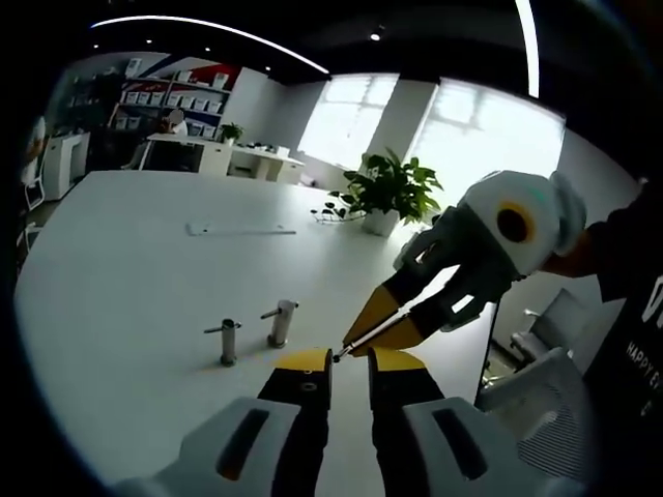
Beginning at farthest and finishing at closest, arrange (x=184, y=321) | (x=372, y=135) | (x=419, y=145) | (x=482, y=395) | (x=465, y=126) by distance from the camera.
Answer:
1. (x=372, y=135)
2. (x=419, y=145)
3. (x=465, y=126)
4. (x=482, y=395)
5. (x=184, y=321)

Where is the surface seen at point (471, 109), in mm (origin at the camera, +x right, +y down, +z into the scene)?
(1602, -1806, 1992)

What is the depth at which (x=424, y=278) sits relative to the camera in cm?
14.5

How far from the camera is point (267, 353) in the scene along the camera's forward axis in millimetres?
233

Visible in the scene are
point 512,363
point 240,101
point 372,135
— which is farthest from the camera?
point 240,101

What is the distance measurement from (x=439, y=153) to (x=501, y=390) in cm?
272.4

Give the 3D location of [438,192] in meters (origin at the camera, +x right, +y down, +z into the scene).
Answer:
(1.124, -0.720, 2.405)

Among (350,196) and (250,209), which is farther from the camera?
(350,196)

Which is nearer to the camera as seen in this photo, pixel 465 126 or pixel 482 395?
pixel 482 395

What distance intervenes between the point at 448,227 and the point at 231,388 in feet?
0.825

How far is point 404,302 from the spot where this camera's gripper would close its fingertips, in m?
0.051

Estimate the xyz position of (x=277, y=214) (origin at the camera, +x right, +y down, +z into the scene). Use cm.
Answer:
(-21.8, -11.9, 67.4)

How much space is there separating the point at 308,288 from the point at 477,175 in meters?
2.507

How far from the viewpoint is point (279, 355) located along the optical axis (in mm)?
237

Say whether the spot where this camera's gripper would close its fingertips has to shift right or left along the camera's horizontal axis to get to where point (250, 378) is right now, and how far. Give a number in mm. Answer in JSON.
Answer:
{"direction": "left", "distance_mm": 106}

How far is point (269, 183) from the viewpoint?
1.047 m

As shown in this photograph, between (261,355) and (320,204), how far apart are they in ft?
2.850

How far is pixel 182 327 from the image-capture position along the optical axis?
20.1 cm

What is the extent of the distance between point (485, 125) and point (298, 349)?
9.622 ft

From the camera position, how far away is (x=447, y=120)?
2228mm

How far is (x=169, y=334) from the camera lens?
18.1cm

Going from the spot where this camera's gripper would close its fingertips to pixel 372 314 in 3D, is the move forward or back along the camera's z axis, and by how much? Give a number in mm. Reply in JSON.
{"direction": "forward", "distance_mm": 25}

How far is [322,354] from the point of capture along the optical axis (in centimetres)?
10.3

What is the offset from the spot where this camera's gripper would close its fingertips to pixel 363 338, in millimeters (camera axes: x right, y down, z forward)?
(9, 1, 27)

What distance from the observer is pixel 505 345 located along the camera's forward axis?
1.818 metres

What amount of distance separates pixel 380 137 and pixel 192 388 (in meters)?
3.205

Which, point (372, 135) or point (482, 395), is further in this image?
point (372, 135)
